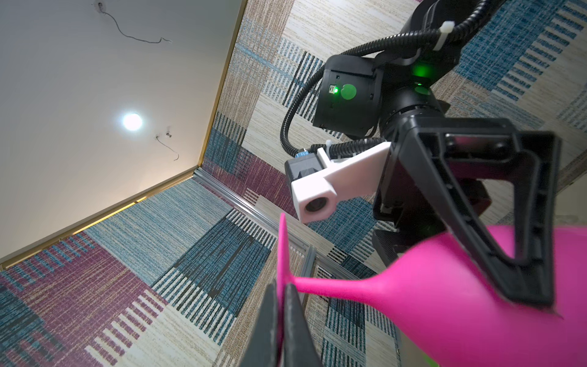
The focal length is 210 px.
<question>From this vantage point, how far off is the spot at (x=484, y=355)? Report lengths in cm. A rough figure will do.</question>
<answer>9 centimeters</answer>
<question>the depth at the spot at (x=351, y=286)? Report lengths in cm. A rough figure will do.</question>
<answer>12 centimeters</answer>
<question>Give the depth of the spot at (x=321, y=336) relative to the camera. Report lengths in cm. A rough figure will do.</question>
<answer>61 centimeters</answer>
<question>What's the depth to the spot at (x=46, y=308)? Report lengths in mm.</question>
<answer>386 millimeters</answer>
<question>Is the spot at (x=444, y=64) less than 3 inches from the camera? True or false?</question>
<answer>False</answer>
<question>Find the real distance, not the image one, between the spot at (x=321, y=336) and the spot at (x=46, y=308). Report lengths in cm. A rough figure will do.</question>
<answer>64 centimeters</answer>
